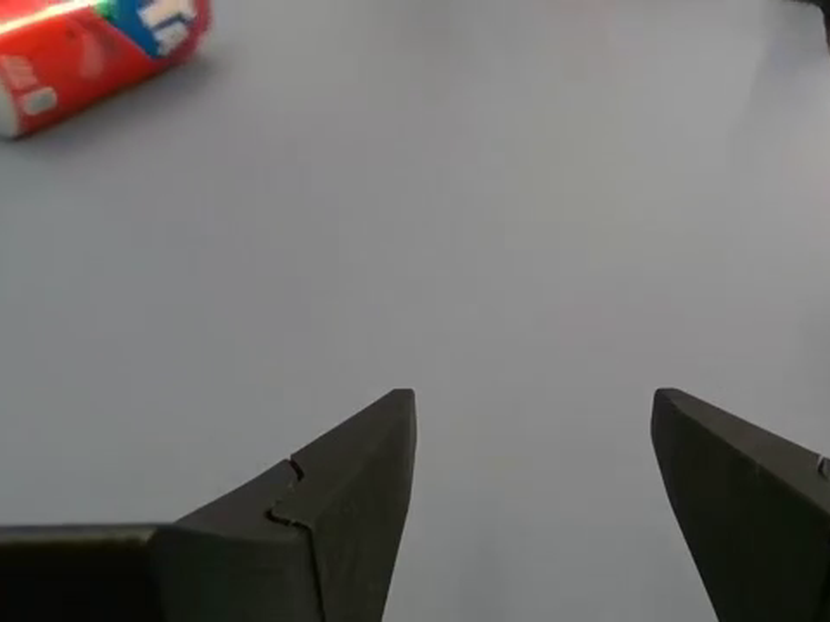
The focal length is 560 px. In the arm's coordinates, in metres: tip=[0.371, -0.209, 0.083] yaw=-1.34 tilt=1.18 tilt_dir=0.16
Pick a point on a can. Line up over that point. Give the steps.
Can: at (30, 59)
Where the gripper would land: (470, 578)
Error right in the image ~ -0.205 m
Error up in the image ~ 0.183 m
Image right, in the arm's axes = (cos(yaw), sin(yaw)) = (cos(-1.34), sin(-1.34)) = (0.229, -0.973)
Image up, in the arm's axes = (-sin(yaw), cos(yaw)) = (0.973, 0.229)
Move = error right * image right + error up * image up = -0.205 * (0.229, -0.973) + 0.183 * (0.973, 0.229) = (0.131, 0.241) m
New position = tip + move = (0.371, -0.209) + (0.131, 0.241) = (0.502, 0.032) m
Length of the move = sqrt(0.131**2 + 0.241**2) = 0.274 m
Already lined up (within 0.02 m)? 0.274 >= 0.02, so no
